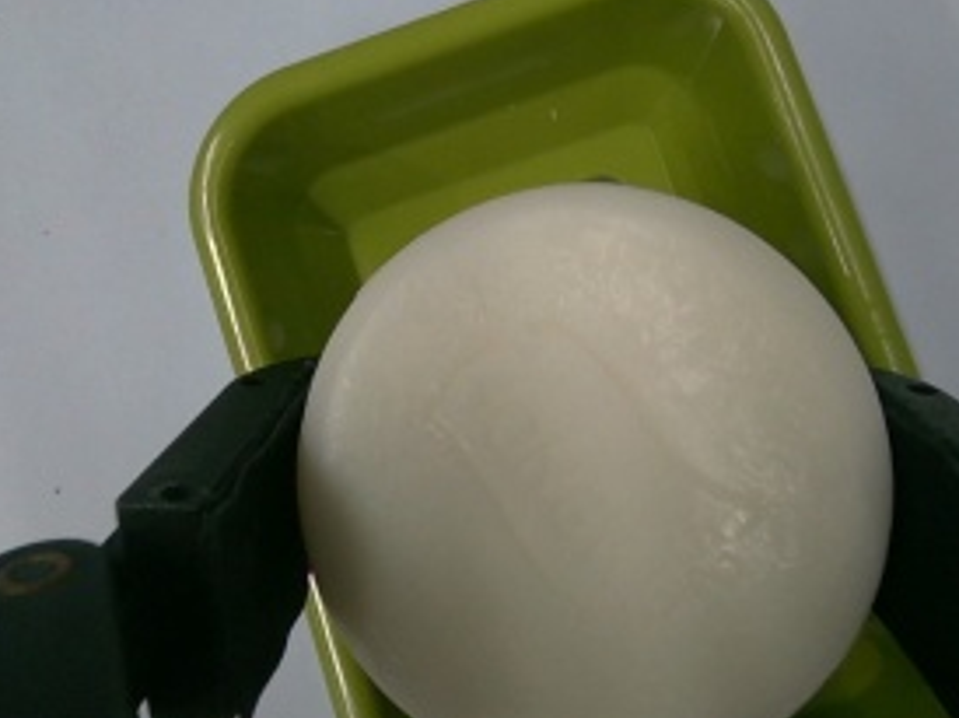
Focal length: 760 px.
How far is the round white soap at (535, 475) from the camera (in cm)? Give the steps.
Real size ≈ 5.9 cm
Edges: (302, 470), (886, 483)
Apparent size = sqrt((886 - 302)^2 + (483 - 470)^2) = 584 px
Distance = focal length * real size / apparent size = 760 * 5.9 / 584 = 7.7 cm
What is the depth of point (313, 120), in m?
0.12
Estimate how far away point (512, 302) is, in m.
0.07
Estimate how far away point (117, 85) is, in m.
0.15
